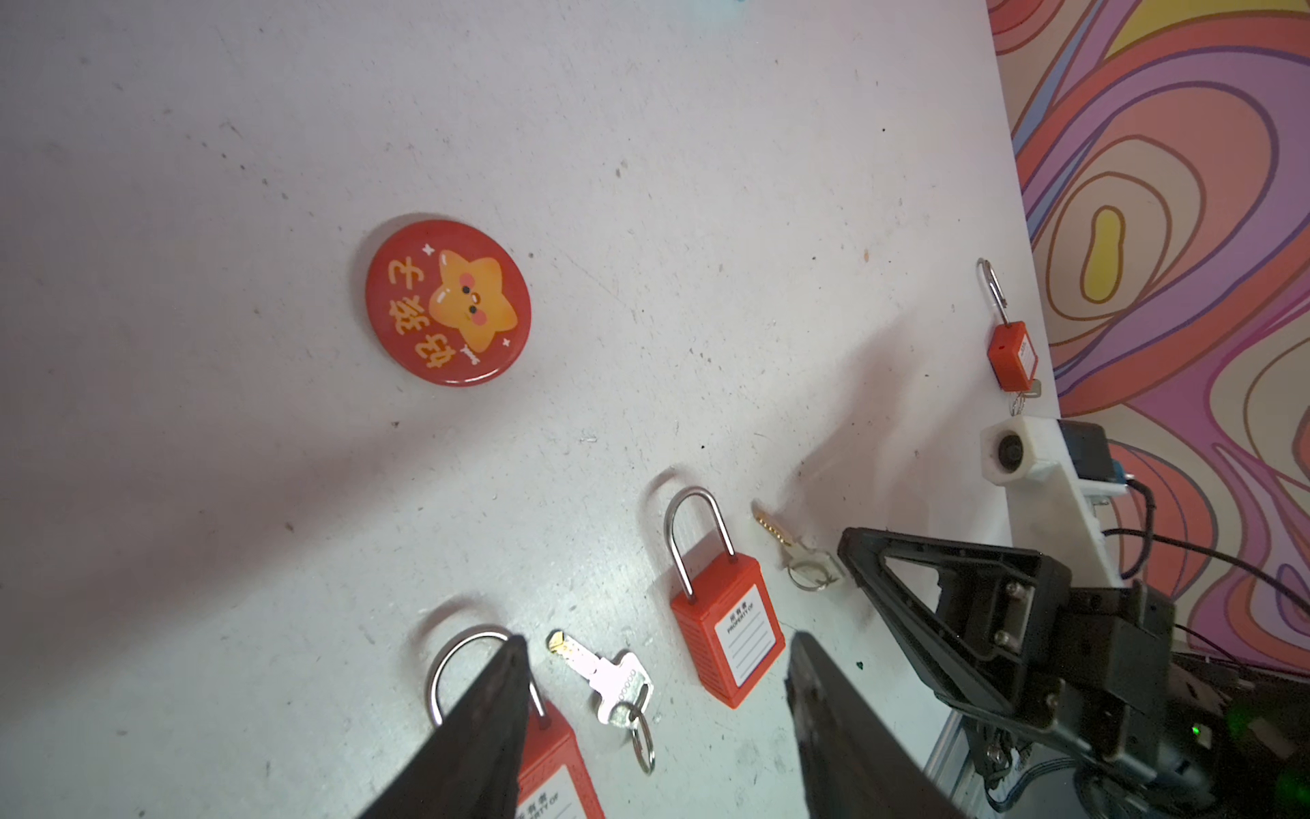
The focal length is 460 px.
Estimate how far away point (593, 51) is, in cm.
18.5
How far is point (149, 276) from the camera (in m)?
0.111
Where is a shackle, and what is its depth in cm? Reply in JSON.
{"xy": [693, 490], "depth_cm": 20.0}
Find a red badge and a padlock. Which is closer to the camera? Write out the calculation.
Red badge: at (447, 299), depth ≈ 14.4 cm
Padlock: at (725, 615), depth ≈ 19.0 cm
Depths: 14.4 < 19.0
Closer to the camera: red badge
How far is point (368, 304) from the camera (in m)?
0.132
